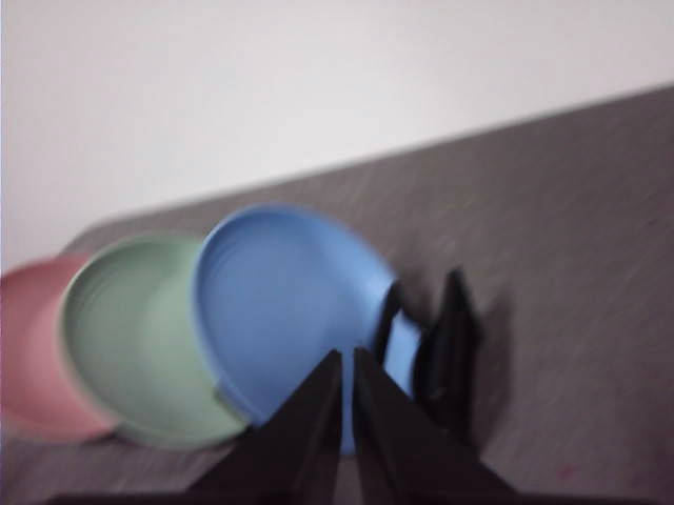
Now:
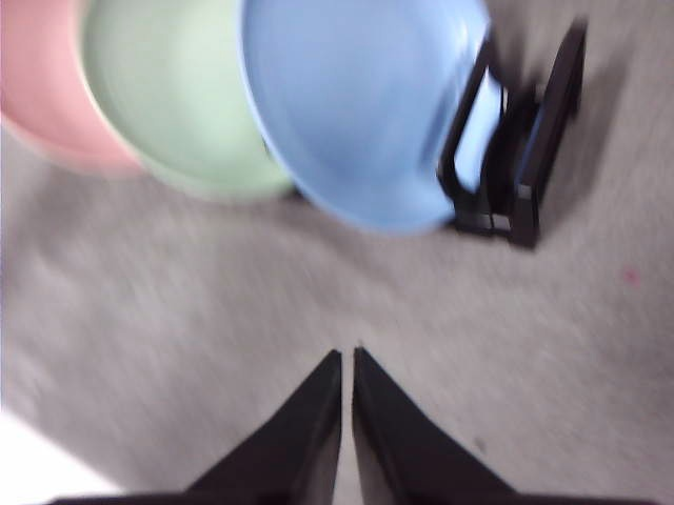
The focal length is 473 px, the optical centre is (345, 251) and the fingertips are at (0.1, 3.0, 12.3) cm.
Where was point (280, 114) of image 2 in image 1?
[232, 357]
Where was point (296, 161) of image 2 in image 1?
[246, 392]
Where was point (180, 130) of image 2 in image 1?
[150, 389]
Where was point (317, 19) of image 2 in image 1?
[264, 283]
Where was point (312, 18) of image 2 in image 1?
[260, 283]
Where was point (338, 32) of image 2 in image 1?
[280, 291]
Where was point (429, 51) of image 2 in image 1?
[352, 302]
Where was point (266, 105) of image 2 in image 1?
[221, 351]
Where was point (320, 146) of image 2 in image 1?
[268, 379]
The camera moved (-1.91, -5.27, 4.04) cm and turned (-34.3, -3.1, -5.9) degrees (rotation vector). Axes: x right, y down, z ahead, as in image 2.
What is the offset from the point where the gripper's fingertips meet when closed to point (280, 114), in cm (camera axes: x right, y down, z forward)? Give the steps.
In image 1: (232, 357)
Lens distortion: small
Corrected for the turn = (232, 357) rotated by (34.3, 3.1, 5.9) degrees = (259, 52)
Parallax in y = 52 − 114 = -62 px
Pixels from centre = 52 − 251 = -199 px
Depth = (focal length × move down − pixels from centre × move ahead) / parallax = (473 × (-5.27) − (-199) × 4.04) / (-62) = (-2492.71 − (-803.96)) / (-62) = -1688.75 / (-62) = 27.2 cm
Right of the camera = (x − centre x) × depth / focal length = (280 − 345) × 27.2 / 473 = -3.7 cm
Down from the camera = (y − centre y) × depth / focal length = (114 − 251) × 27.2 / 473 = -7.9 cm
From the fingertips = (right, down, depth) − fingertips = (-3.7, -7.9, 27.2) − (0.1, 3.0, 12.3) = (-3.8, -10.9, 14.9) cm
If I closed now, would that point be between the fingertips? no
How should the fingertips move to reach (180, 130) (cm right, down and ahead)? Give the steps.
In image 1: (150, 389)
Lens distortion: small
Corrected for the turn = (150, 389) rotated by (34.3, 3.1, 5.9) degrees = (178, 77)
Parallax in y = 77 − 130 = -53 px
Pixels from centre = 77 − 251 = -174 px
Depth = (focal length × move down − pixels from centre × move ahead) / parallax = (473 × (-5.27) − (-174) × 4.04) / (-53) = (-2492.71 − (-702.96)) / (-53) = -1789.75 / (-53) = 33.8 cm
Right of the camera ≈ -11.7 cm
Down from the camera ≈ -8.5 cm
From the fingertips = (right, down, depth) − fingertips = (-11.7, -8.5, 33.8) − (0.1, 3.0, 12.3) = (-11.8, -11.5, 21.5) cm
If I closed now, would that point be between the fingertips? no
